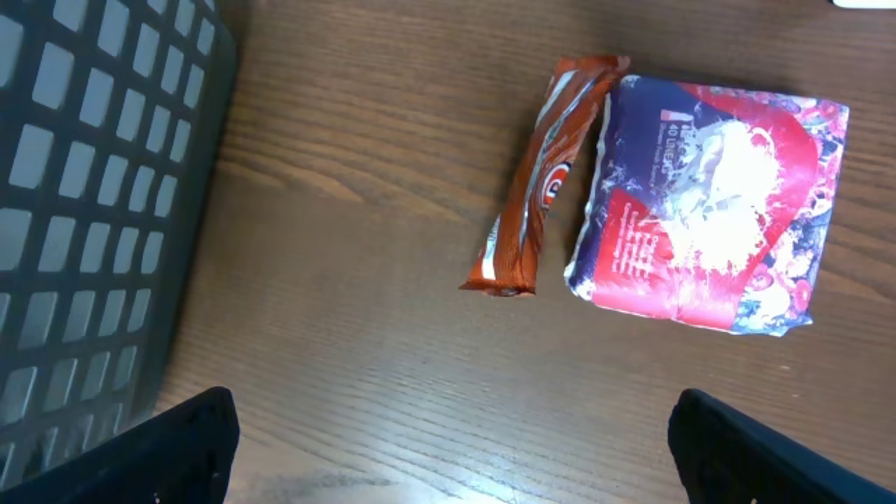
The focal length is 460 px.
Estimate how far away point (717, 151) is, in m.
0.242
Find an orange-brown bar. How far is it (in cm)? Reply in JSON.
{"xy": [501, 275], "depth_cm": 26.8}
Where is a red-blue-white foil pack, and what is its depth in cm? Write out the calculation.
Pixel: (697, 254)
Edges: (683, 322), (727, 88)
Span in the image = √((727 − 683)² + (322 − 88)²) = 238 px
Real span ≈ 13.3 cm
Depth = focal length × real span ÷ span in the image = 460 × 13.3 ÷ 238 = 25.7 cm
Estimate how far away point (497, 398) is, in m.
0.305
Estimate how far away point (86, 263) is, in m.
0.235
